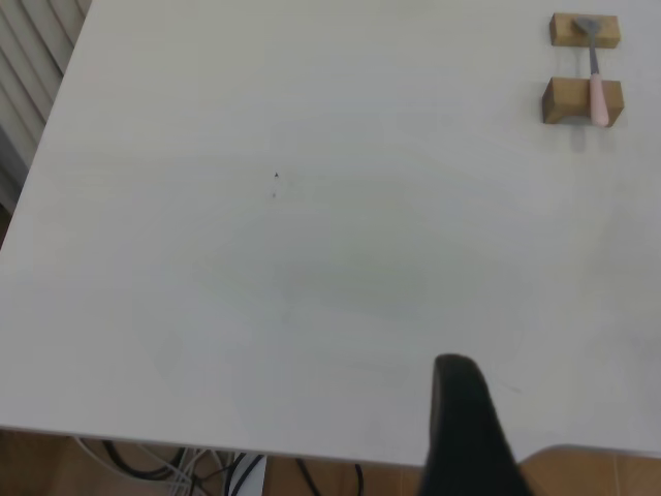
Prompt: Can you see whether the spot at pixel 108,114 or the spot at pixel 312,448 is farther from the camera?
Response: The spot at pixel 108,114.

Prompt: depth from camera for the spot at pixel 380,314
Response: Approx. 50.6 centimeters.

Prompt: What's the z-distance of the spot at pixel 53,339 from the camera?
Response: Approx. 50.5 centimeters.

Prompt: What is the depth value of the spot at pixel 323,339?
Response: Approx. 49.8 centimeters.

